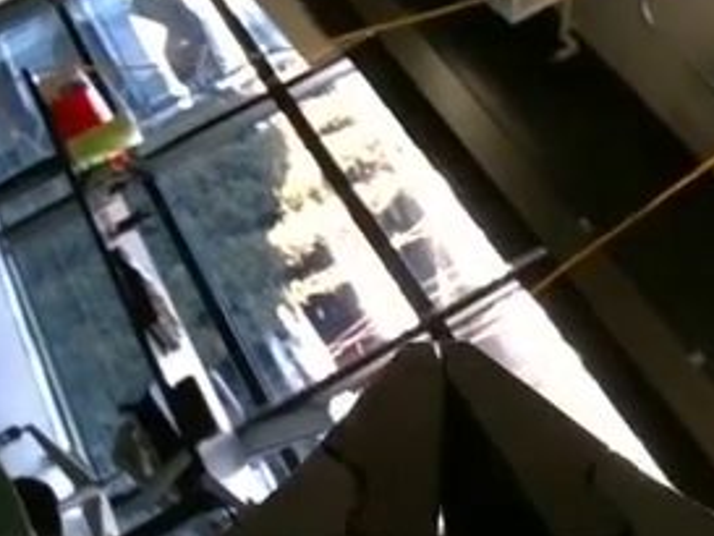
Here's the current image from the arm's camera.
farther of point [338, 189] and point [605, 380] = Point [338, 189]
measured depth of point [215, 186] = 4.20 m
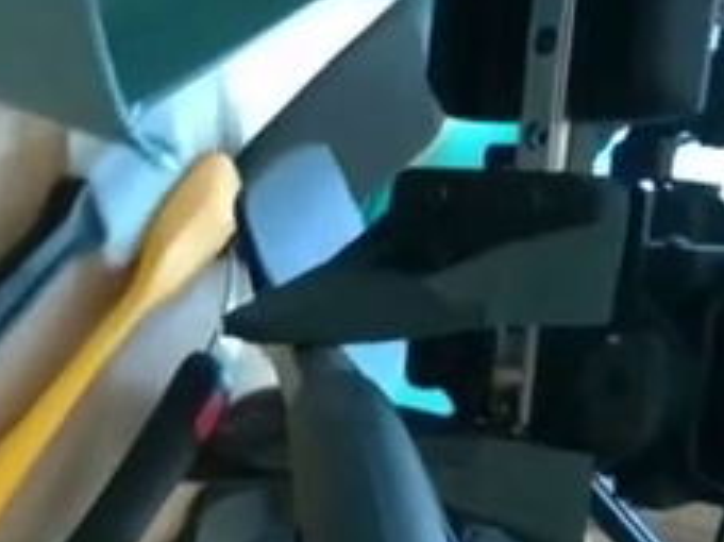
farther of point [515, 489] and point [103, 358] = Point [103, 358]
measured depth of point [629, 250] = 0.23 m
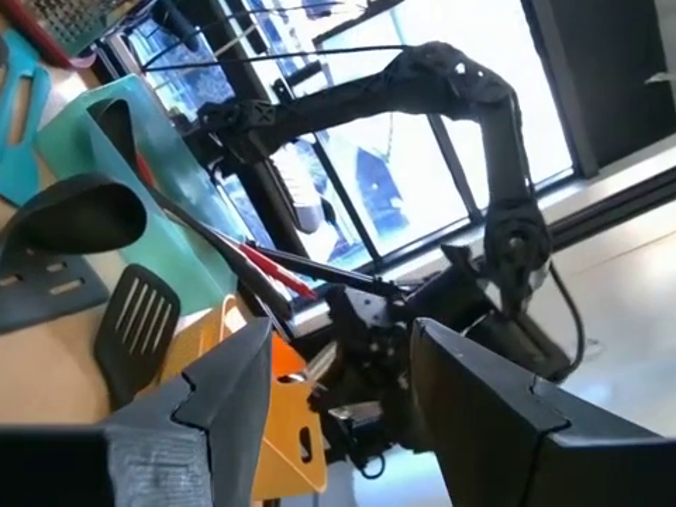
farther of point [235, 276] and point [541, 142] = Point [541, 142]
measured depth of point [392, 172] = 3.67 m
